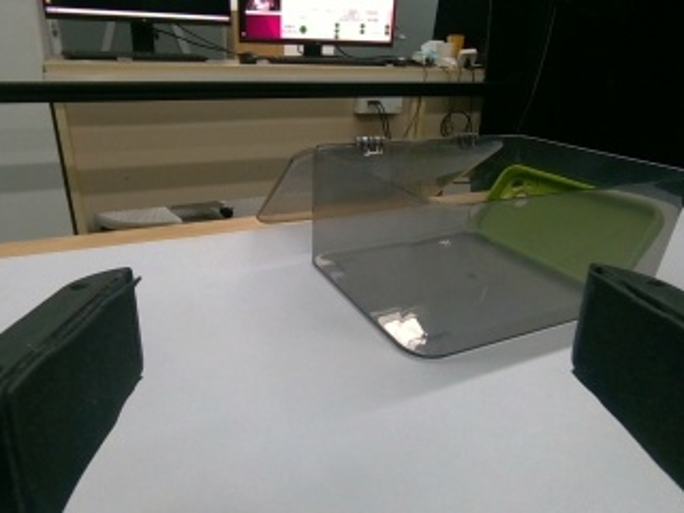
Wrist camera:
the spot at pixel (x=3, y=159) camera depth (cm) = 114.4
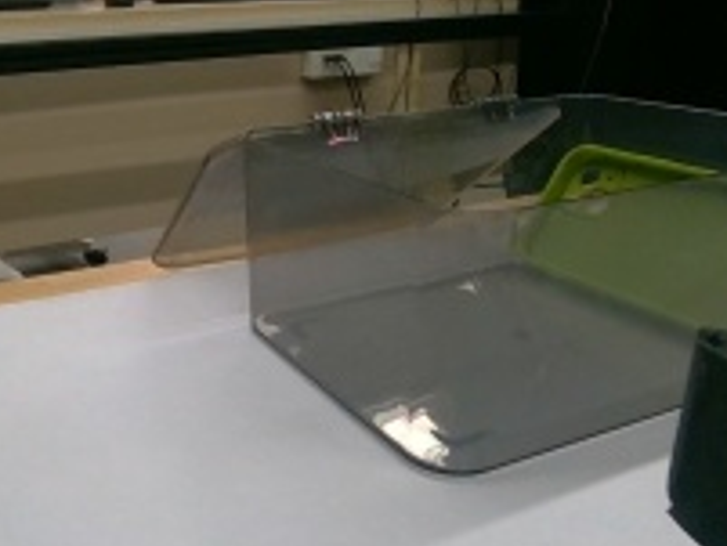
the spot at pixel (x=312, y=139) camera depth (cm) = 40.2
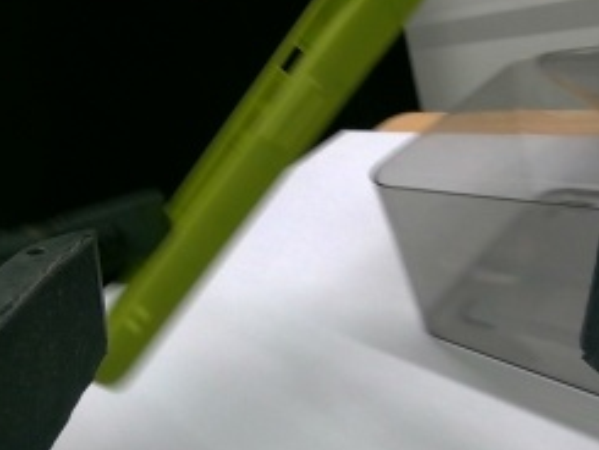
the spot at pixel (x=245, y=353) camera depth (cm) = 33.9
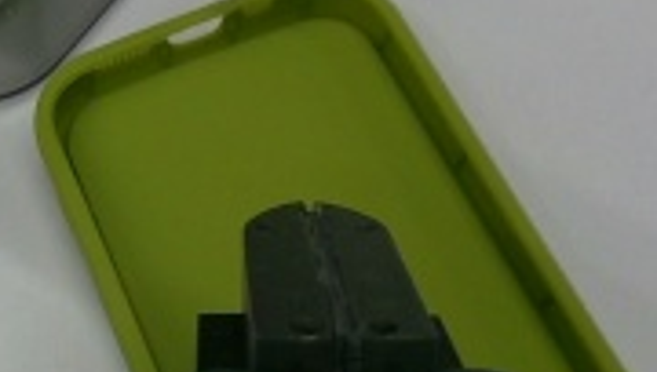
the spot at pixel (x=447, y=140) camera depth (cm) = 16.1
